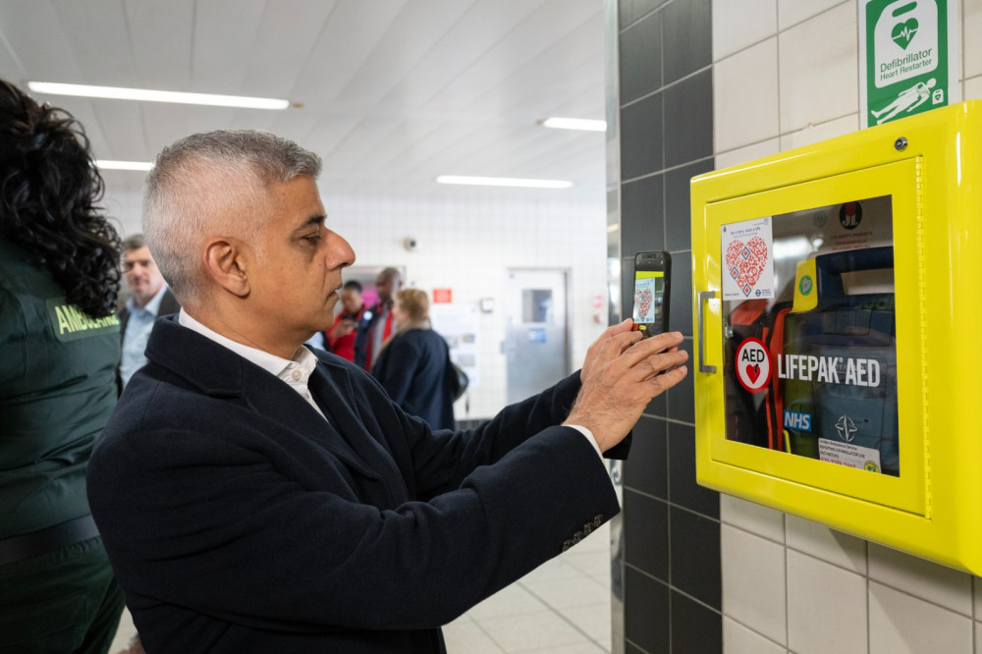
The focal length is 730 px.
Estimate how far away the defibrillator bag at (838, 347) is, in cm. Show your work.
Opposite edges: (834, 251), (839, 464)
Actual span ≈ 33.0 cm
Span in the image = √((839 - 834)² + (464 - 251)²) = 213 px
Depth = focal length × actual span / span in the image = 730 × 33.0 / 213 = 113.1 cm
